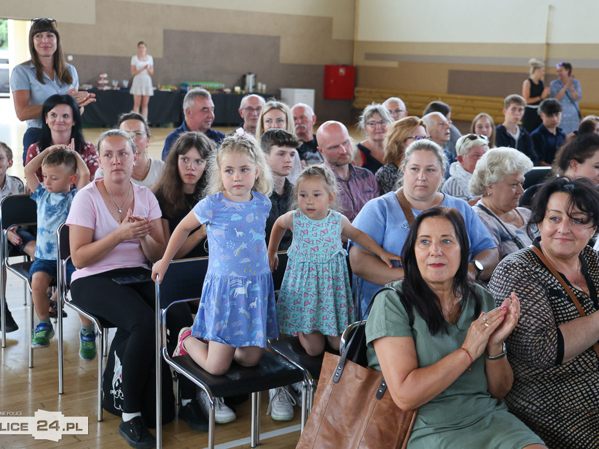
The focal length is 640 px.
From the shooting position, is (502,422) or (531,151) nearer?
(502,422)

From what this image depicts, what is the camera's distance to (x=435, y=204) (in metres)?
2.83

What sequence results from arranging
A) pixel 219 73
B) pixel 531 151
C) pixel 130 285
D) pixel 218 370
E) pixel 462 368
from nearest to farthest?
pixel 462 368, pixel 218 370, pixel 130 285, pixel 531 151, pixel 219 73

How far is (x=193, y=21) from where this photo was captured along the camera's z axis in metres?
15.0

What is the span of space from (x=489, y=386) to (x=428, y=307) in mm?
319

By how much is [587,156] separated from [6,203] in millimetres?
3278

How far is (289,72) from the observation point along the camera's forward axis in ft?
54.4

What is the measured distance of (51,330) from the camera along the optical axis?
375 cm

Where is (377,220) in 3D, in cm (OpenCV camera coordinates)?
(34, -2, 277)

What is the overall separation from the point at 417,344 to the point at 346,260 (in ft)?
3.50

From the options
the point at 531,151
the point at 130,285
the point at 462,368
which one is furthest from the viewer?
the point at 531,151

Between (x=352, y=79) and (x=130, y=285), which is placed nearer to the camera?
(x=130, y=285)

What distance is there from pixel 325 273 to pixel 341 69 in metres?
15.0

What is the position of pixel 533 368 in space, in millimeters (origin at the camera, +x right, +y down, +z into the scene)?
(724, 446, 1991)

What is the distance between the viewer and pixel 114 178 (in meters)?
3.10

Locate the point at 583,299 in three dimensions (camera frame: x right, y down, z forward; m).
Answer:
(0.90, 0.24, 2.04)

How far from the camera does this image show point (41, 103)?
474cm

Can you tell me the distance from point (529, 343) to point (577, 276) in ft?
1.15

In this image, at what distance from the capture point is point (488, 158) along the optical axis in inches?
130

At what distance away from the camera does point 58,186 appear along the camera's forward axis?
3.66 m

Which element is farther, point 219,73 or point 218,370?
point 219,73

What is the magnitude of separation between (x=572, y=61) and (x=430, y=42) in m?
3.58

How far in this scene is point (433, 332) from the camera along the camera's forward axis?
184 cm
